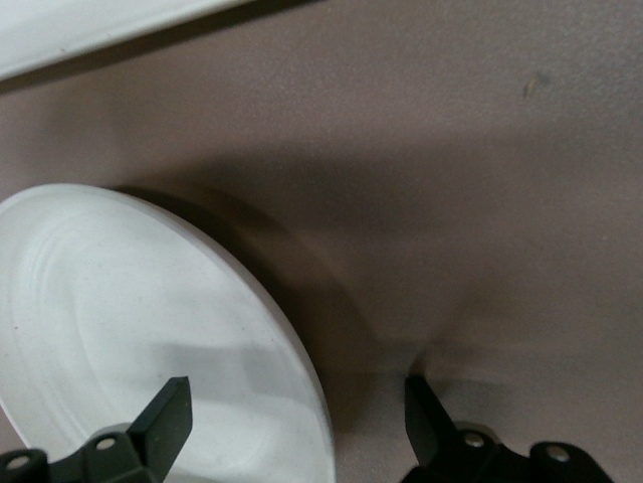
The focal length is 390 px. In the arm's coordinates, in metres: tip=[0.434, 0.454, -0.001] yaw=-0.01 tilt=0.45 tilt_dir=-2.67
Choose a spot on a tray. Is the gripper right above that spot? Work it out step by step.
Tray: pixel (90, 26)
Spot straight below the gripper: (298, 384)
Gap right in the image ≈ -0.075 m
Gap up in the image ≈ 0.140 m
Image right, in the arm's axes = (cos(yaw), sin(yaw)) = (cos(-0.01), sin(-0.01)) = (1.000, -0.010)
Image up, in the arm's axes = (-sin(yaw), cos(yaw)) = (0.010, 1.000)
Move = gap right · image right + gap up · image up = -0.075 · (1.000, -0.010) + 0.140 · (0.010, 1.000) = (-0.074, 0.141) m
Goal = tip + move = (0.434, 0.454) + (-0.074, 0.141) = (0.360, 0.595) m
Distance to move = √((-0.074)² + 0.141²) = 0.159 m
Lined up (within 0.02 m)? 0.159 ≥ 0.02, so no
